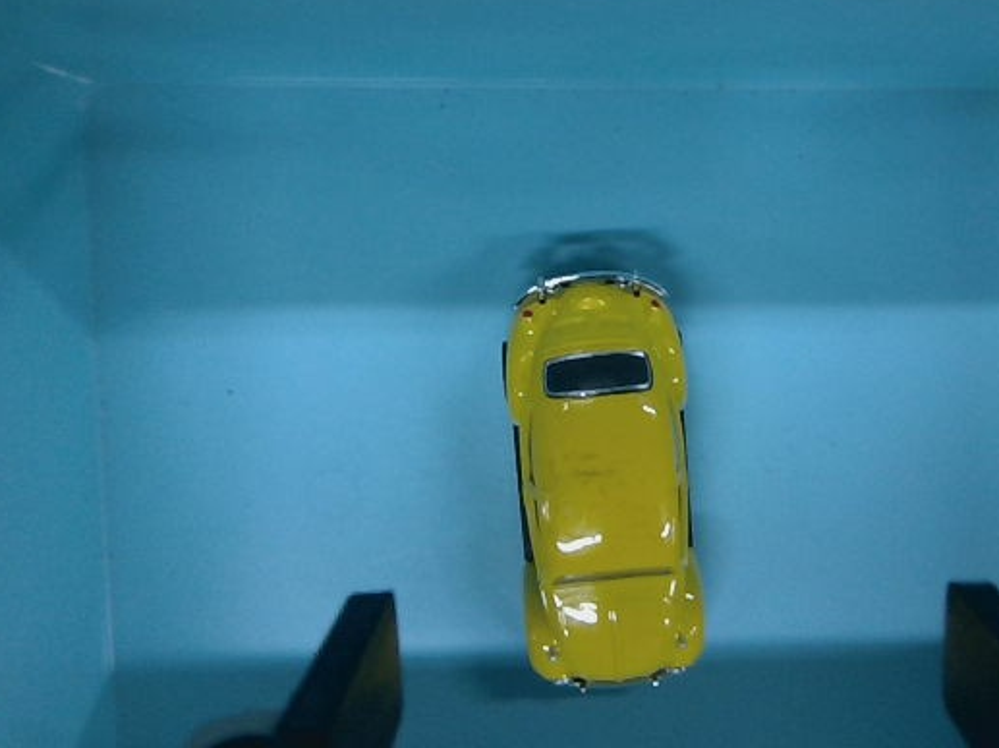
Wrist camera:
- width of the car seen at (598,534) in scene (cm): 4.0
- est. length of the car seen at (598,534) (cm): 9.8
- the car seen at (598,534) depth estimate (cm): 21.0
